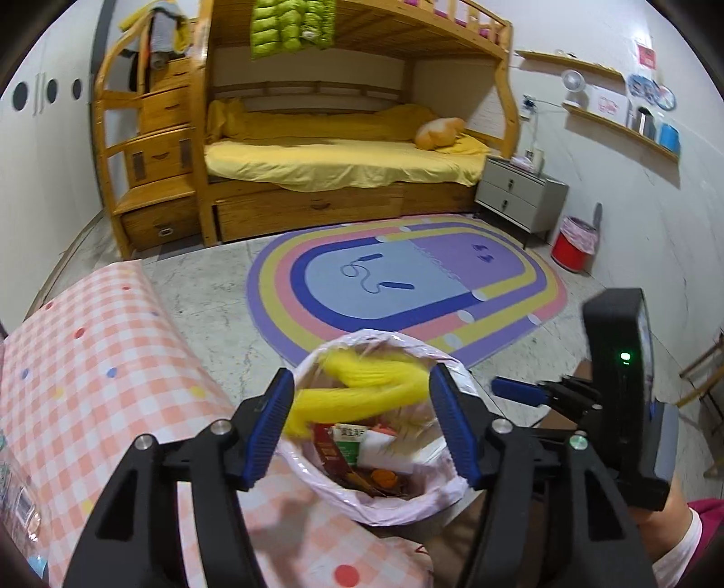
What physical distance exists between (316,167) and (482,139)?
146.8 cm

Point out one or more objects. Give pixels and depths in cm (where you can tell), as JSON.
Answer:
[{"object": "yellow foam net", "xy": [362, 389]}, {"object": "rainbow rug", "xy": [407, 281], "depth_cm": 102.5}, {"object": "pink bag", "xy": [446, 491], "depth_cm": 24.6}, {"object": "pink checked cloth", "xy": [91, 385]}]

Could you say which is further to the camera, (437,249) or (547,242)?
(547,242)

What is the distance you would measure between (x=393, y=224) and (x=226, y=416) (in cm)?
134.1

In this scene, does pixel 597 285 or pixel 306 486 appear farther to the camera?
pixel 597 285

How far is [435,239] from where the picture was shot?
4.295ft

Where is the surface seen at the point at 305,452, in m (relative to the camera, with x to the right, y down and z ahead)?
(-0.068, 0.179, 0.302)

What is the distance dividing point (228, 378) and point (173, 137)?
1.23 m

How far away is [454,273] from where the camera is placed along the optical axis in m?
1.10

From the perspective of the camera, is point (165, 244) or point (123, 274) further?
point (165, 244)

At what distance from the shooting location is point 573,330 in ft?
2.97

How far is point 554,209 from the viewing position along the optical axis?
4.362ft

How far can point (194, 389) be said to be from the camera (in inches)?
7.07

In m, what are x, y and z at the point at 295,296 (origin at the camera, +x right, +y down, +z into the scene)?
(-0.215, -0.029, 0.895)

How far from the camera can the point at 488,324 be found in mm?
881

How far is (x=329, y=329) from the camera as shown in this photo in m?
0.80

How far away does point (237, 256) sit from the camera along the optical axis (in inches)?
41.39

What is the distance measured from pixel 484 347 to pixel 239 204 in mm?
1090
